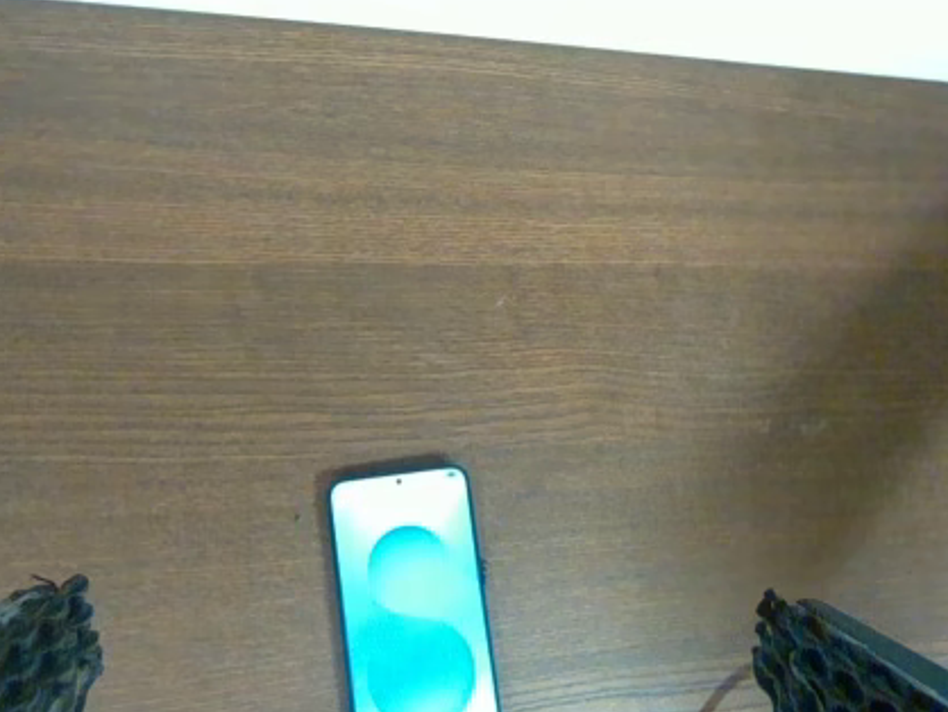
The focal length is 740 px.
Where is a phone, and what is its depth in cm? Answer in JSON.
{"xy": [407, 552], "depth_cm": 38.1}
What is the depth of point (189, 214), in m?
0.40
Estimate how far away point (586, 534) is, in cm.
41.6
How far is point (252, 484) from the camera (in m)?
0.38
